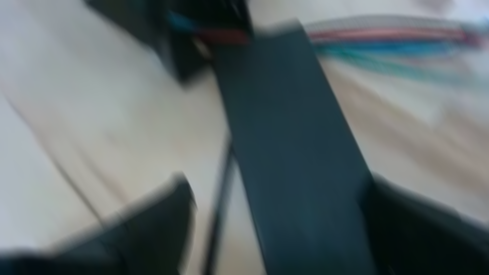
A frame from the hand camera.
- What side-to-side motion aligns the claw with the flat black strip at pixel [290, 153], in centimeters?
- 0.3 centimeters to the right
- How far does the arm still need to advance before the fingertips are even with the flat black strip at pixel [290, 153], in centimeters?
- 1.5 centimeters
